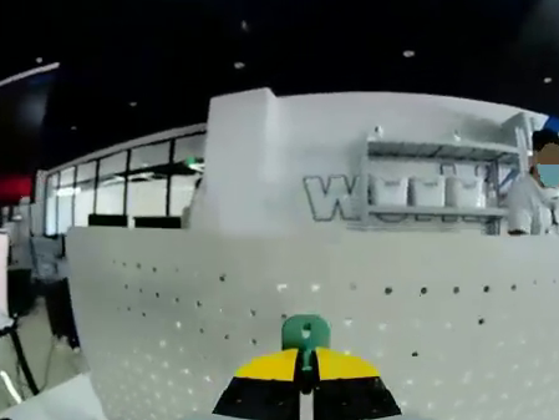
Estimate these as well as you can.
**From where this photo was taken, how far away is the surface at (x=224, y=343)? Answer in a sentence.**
Measured from the camera, the surface at (x=224, y=343) is 204 mm away.

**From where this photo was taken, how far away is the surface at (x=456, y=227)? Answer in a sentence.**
Measured from the camera, the surface at (x=456, y=227) is 2238 mm away.

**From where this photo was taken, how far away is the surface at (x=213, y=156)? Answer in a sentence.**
Measured from the camera, the surface at (x=213, y=156) is 2777 mm away.

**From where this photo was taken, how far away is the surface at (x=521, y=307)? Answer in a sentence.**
Measured from the camera, the surface at (x=521, y=307) is 129 mm away.

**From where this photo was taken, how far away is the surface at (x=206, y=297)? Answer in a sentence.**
Measured from the camera, the surface at (x=206, y=297) is 211 mm away.

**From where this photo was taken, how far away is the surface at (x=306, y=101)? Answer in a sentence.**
Measured from the camera, the surface at (x=306, y=101) is 2758 mm away.

